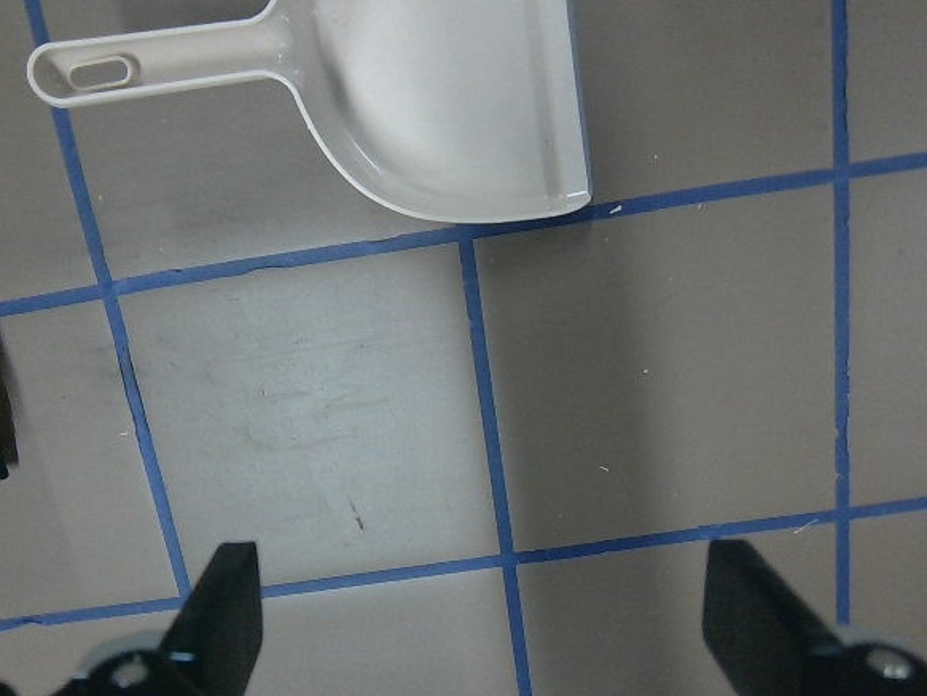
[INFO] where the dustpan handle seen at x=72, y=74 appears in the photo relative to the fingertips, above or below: above
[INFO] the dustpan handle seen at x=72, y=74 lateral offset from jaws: left 20cm
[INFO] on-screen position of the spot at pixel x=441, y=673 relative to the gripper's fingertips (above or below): below
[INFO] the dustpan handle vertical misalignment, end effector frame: up 14cm
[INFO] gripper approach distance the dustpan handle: 24cm
